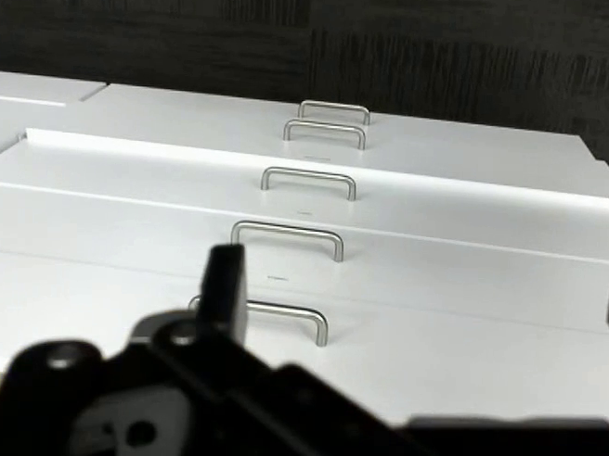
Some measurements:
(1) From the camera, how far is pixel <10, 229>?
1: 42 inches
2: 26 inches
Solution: 2
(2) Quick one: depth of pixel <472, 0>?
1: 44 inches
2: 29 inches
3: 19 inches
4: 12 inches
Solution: 1
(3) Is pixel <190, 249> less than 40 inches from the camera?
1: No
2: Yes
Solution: 2
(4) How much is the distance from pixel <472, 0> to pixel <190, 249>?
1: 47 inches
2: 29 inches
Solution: 2
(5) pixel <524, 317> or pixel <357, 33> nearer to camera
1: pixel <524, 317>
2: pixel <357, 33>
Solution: 1
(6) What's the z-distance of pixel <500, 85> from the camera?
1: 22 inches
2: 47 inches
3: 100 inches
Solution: 2
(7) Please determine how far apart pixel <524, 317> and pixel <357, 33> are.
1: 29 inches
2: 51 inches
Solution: 1
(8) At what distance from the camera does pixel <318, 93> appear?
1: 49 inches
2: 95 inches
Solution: 1
